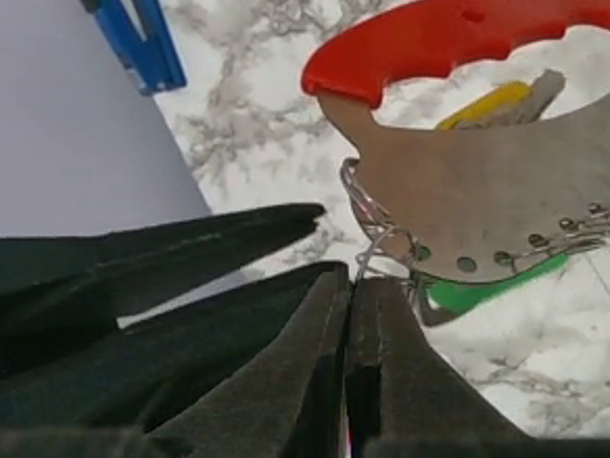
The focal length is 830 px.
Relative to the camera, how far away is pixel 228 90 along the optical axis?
0.675 m

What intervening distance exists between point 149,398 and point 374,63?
0.099 m

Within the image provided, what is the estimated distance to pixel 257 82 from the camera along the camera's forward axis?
25.05 inches

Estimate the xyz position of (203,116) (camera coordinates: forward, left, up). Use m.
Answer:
(0.722, 0.086, 0.098)

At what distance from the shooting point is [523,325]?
0.503m

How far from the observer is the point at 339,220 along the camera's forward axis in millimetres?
617

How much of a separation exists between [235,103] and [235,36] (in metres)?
0.059

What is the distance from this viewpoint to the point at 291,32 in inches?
22.73

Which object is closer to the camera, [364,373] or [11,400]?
[364,373]

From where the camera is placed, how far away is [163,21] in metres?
0.711

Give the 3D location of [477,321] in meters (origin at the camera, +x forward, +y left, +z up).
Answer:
(0.535, -0.113, -0.060)

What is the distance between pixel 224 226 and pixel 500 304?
1.226 ft

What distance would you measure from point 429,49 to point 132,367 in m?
0.112

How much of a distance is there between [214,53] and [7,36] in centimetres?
23.3

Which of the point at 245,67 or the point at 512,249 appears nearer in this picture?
the point at 512,249

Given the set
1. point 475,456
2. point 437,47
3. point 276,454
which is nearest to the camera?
point 475,456

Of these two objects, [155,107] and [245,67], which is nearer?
[245,67]

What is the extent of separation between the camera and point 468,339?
1.806 ft

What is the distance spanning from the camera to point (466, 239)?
0.176m

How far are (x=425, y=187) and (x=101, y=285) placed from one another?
73 mm

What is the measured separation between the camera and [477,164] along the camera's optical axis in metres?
0.192

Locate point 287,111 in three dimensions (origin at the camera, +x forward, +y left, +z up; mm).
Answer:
(620, 13, 88)

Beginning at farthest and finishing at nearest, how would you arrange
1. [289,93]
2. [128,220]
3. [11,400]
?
[128,220] → [289,93] → [11,400]
